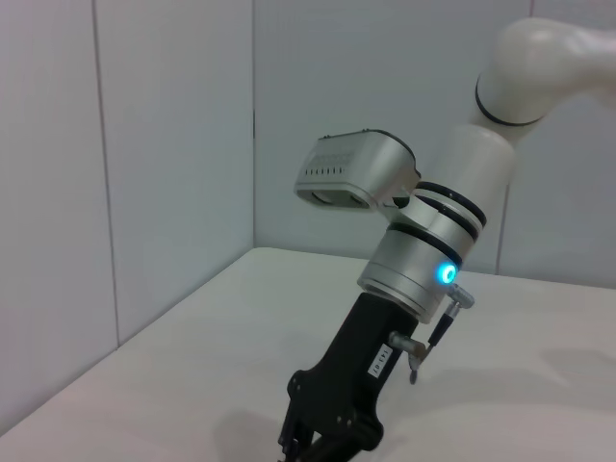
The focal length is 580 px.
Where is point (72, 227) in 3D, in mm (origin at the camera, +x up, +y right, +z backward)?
(6, -213, -549)

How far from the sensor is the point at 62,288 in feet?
1.794

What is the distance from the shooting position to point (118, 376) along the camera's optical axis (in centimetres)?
58.9

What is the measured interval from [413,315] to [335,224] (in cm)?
55.5

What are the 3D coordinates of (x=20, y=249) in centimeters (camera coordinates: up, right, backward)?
(-1.3, -23.4, -49.3)

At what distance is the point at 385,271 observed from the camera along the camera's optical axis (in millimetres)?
410

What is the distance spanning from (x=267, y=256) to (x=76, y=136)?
0.457 m

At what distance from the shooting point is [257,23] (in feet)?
2.940

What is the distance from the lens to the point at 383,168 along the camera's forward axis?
1.319 ft

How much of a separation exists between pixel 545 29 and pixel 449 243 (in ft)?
0.523

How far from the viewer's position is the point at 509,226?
877 millimetres

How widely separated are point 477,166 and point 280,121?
21.65 inches

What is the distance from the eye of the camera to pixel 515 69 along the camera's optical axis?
0.405 metres

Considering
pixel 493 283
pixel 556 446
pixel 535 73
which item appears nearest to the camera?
pixel 535 73

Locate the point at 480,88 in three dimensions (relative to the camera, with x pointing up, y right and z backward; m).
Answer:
(0.108, 0.133, -0.438)

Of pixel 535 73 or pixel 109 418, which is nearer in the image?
pixel 535 73

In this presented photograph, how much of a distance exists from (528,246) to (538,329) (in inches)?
7.37

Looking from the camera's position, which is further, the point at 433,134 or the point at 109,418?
the point at 433,134

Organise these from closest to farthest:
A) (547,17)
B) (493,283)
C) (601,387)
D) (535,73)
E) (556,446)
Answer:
(535,73) → (556,446) → (601,387) → (547,17) → (493,283)

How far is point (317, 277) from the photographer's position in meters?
0.870

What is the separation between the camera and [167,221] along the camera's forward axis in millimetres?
714

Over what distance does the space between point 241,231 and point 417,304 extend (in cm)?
57.7

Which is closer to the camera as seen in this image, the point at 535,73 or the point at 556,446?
the point at 535,73
